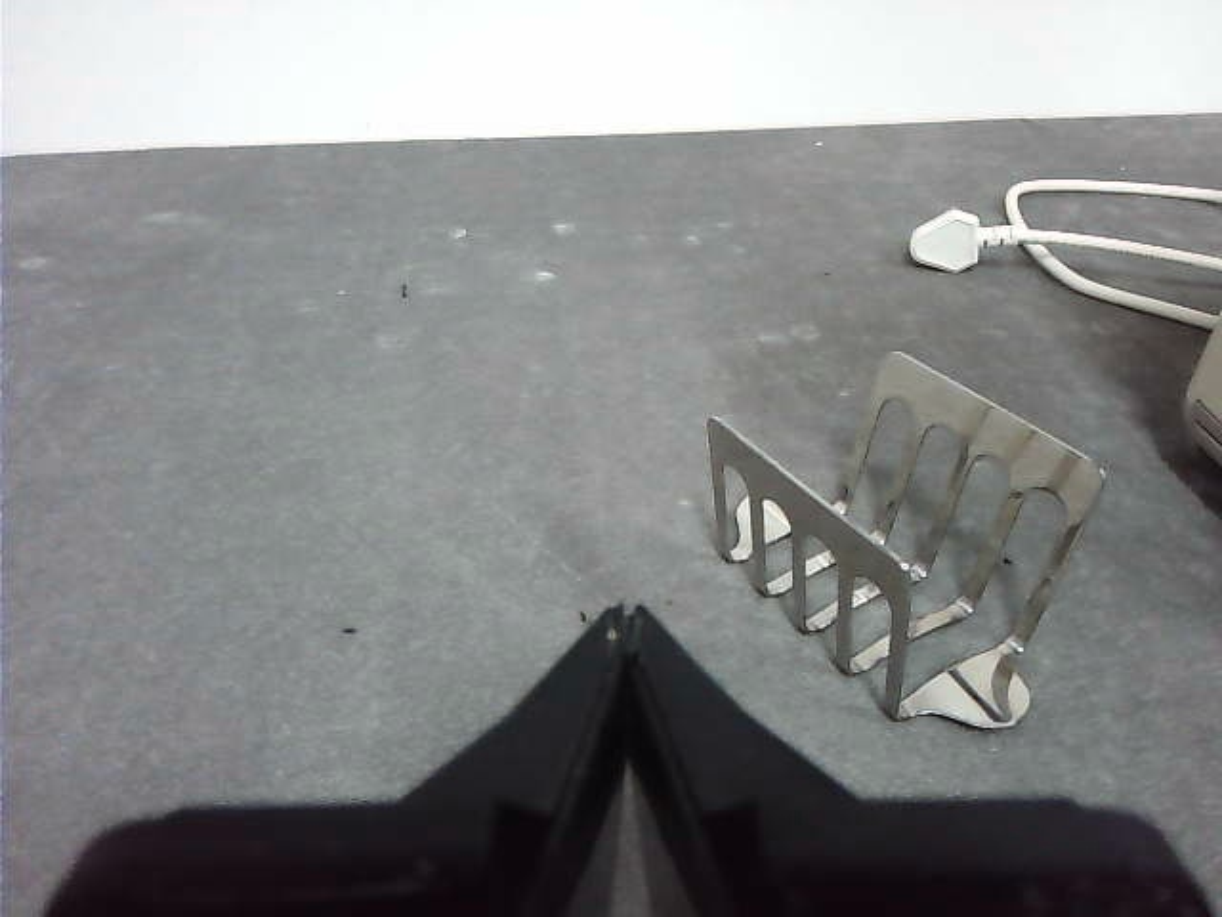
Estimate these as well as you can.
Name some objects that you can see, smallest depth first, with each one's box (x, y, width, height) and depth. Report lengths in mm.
- metal napkin holder: [708, 353, 398, 375], 252 mm
- white power plug cable: [909, 180, 313, 149], 490 mm

